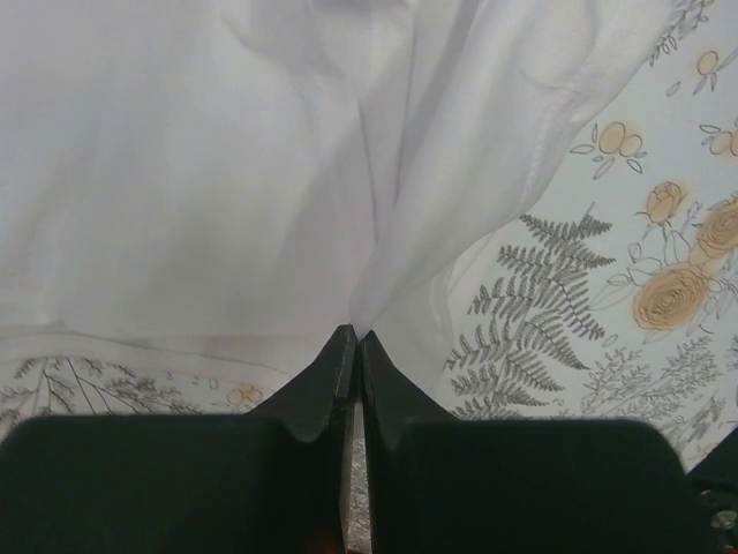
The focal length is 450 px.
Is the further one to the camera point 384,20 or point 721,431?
point 721,431

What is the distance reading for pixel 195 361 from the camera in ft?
0.725

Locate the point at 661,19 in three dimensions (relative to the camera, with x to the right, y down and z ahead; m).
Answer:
(0.113, -0.098, 0.168)

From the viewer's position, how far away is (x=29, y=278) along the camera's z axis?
0.629ft

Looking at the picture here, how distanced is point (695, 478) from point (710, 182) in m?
0.226

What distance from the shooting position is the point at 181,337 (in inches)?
8.40

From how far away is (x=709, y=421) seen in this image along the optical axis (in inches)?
11.11

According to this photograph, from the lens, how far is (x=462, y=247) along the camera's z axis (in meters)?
0.200

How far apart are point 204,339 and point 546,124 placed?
0.177 m

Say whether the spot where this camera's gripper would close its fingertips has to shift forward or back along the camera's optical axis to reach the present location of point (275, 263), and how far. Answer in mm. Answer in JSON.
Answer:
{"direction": "forward", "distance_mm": 51}

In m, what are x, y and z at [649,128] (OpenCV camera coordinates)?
(0.122, -0.064, 0.188)

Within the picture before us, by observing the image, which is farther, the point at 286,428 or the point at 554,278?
the point at 554,278

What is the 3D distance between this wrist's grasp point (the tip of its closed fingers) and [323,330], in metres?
0.073

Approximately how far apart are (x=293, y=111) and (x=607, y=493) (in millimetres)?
166

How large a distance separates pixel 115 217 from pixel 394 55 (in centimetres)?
12.7

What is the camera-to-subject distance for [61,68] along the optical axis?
155 mm

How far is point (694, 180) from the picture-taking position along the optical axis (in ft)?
0.659

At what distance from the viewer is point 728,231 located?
21.6 cm

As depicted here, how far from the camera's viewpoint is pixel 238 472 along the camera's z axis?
3.2cm

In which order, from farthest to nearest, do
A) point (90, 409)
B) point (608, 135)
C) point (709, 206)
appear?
point (90, 409) → point (709, 206) → point (608, 135)

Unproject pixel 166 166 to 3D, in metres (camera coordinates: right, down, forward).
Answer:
(-0.075, -0.044, 0.175)

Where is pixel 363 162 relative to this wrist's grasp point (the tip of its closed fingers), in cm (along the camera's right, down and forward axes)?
(0.3, -6.6, 3.2)

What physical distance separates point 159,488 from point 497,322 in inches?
8.43

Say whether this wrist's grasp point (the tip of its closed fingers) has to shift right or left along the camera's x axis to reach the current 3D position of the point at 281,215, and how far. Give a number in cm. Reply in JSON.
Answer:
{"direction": "left", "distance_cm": 3.1}

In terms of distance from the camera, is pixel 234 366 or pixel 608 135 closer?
pixel 608 135

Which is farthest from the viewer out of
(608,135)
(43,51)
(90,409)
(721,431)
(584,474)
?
(721,431)

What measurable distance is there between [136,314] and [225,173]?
0.080m
